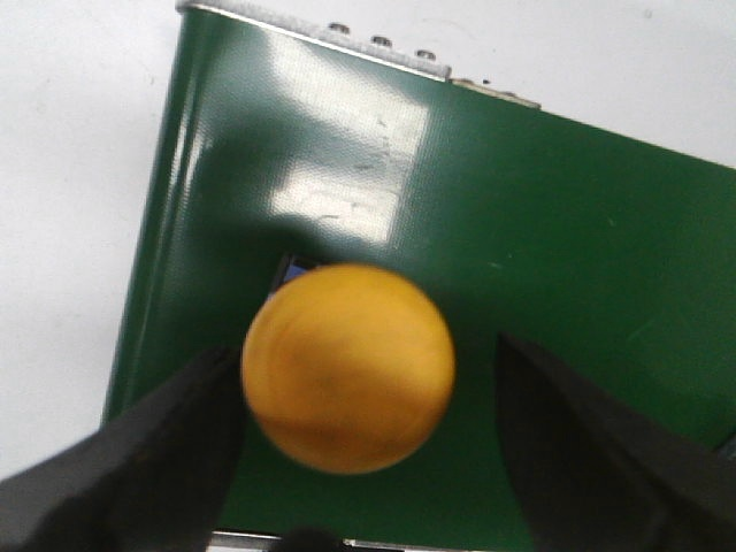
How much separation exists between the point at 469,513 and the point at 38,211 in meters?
0.194

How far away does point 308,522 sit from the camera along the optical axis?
18.5 centimetres

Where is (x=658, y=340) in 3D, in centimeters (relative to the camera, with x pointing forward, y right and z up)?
(20.1, 10.2, -3.1)

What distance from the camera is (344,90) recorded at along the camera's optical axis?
16.8 centimetres

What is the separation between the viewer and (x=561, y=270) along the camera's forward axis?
0.190 m

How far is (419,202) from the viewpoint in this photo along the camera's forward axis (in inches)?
6.99

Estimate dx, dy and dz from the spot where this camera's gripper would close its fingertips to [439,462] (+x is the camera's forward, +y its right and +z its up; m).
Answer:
(0.075, 0.024, -0.037)

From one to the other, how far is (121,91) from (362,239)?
116 millimetres

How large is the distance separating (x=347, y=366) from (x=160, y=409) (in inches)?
1.36

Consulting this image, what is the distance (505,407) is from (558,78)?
7.02 inches

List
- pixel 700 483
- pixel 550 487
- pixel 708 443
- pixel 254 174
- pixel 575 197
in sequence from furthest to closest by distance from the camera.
1. pixel 708 443
2. pixel 575 197
3. pixel 254 174
4. pixel 550 487
5. pixel 700 483

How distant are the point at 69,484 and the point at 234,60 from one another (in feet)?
0.408

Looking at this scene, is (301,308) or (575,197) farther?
(575,197)

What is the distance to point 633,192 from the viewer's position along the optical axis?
19.1 centimetres

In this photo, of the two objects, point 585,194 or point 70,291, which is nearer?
point 585,194

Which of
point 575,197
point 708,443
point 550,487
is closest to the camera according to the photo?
point 550,487

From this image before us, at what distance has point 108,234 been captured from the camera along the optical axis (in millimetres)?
225

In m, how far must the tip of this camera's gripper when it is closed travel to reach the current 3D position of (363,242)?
0.070

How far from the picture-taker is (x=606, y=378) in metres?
0.199

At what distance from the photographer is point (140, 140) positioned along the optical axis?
0.729ft

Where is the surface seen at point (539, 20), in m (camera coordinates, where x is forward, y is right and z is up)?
(0.245, 0.073, 0.100)

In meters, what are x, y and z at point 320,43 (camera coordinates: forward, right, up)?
(0.164, -0.014, 0.060)

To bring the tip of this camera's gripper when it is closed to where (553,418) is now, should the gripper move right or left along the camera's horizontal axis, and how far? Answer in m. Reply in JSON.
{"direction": "right", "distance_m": 0.030}

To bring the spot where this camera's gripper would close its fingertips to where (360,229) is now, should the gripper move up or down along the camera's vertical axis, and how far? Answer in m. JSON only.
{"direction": "up", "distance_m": 0.040}

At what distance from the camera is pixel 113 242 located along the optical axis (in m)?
0.226

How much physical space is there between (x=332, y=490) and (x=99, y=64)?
0.573 feet

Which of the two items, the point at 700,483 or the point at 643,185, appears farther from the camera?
the point at 643,185
